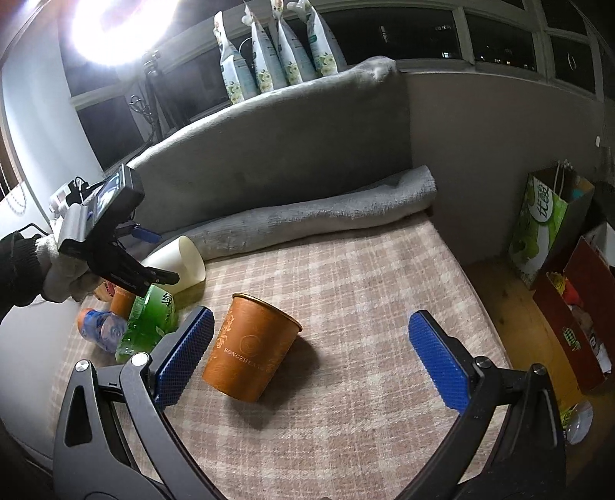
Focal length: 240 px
- How far into the scene is pixel 165,127, counting from the camera (cm)?
- 92.9 cm
- Estimate how far from the lens pixel 479,87 is. (in cm)
- 22.5 cm
- Depth-wise, the checked cloth at pixel 365,327 or the rolled grey blanket at pixel 315,215: which comes first?
- The checked cloth
- How far does the checked cloth at pixel 365,327 sit from the grey backrest at pixel 269,154 (cm)?
- 25.1 cm
- Compute the norm of the vector from the rolled grey blanket at pixel 315,215 to pixel 290,352. (in cm)
- 17.1 cm
- Which has more distance from the camera: the orange cup at pixel 250,350 or the grey backrest at pixel 269,154?
- The grey backrest
